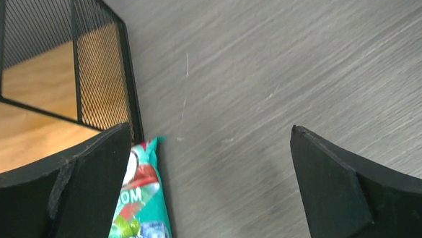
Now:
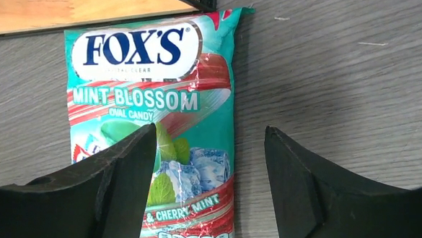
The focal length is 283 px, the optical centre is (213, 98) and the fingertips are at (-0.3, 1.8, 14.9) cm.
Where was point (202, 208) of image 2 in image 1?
out of view
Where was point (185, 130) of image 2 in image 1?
[135, 214]
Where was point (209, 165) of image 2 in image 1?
[154, 232]
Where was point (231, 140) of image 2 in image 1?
[165, 214]
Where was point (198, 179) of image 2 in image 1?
out of view
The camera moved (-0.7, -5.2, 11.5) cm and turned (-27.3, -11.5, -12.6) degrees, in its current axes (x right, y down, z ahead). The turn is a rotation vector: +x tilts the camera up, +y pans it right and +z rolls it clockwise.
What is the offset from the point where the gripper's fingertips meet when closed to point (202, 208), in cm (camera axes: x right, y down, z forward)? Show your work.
Match in image 1: out of view, so can't triangulate
Depth by eye ≈ 15.3 cm
Right of the camera = (x − centre x) × depth / focal length = (202 − 213) × 15.3 / 283 = -0.6 cm
Down from the camera = (y − centre y) × depth / focal length = (208 − 98) × 15.3 / 283 = 5.9 cm
Offset = (right, down, depth) − fingertips = (-0.6, 5.9, 15.3) − (-0.3, 1.8, 14.9) = (-0.3, 4.1, 0.4) cm
Would the fingertips close on that exact spot? no
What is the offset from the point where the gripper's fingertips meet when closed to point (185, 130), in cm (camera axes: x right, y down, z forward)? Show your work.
Match in image 1: (135, 214)
Lens distortion: small
With the camera's turn undone = (135, 214) rotated by (27.3, 11.5, 12.6) degrees = (190, 61)
Shift in y = 61 − 130 = -69 px
Pixels from centre = 61 − 98 = -37 px
Depth = (focal length × move down − pixels from centre × move ahead) / shift = (283 × (-5.2) − (-37) × 11.5) / (-69) = (-1471.6 − (-425.5)) / (-69) = -1046.1 / (-69) = 15.2 cm
Right of the camera = (x − centre x) × depth / focal length = (185 − 213) × 15.2 / 283 = -1.5 cm
Down from the camera = (y − centre y) × depth / focal length = (130 − 98) × 15.2 / 283 = 1.7 cm
Offset = (right, down, depth) − fingertips = (-1.5, 1.7, 15.2) − (-0.3, 1.8, 14.9) = (-1.2, -0.1, 0.3) cm
Would the fingertips close on that exact spot? yes
